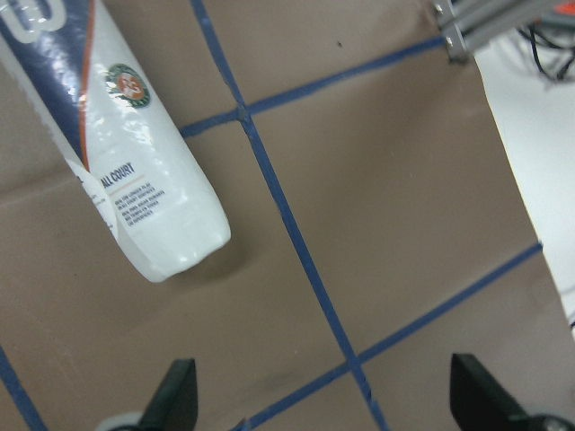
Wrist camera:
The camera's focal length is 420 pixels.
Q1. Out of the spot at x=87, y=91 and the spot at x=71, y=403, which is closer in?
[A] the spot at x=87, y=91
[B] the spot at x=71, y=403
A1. A

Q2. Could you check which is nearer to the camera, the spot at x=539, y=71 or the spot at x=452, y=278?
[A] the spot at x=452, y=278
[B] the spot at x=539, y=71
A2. A

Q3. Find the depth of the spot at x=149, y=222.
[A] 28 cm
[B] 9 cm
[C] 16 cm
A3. A

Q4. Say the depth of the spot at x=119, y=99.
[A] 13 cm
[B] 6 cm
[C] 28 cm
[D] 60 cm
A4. C

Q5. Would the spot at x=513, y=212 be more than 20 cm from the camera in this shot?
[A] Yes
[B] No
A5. A

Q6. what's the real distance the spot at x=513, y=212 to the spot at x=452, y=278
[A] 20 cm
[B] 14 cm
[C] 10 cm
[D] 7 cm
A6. C

